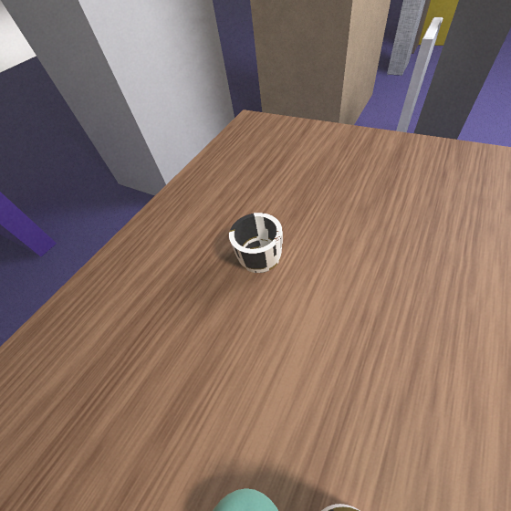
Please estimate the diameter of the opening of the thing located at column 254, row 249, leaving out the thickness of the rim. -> 0.039 m.
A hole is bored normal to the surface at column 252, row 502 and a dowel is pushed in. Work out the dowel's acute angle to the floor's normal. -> 57°.
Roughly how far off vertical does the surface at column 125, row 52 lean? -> 0°.
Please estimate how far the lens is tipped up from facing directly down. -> 38°.
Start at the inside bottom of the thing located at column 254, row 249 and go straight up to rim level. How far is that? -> 0.032 m.
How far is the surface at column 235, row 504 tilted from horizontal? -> 51°.
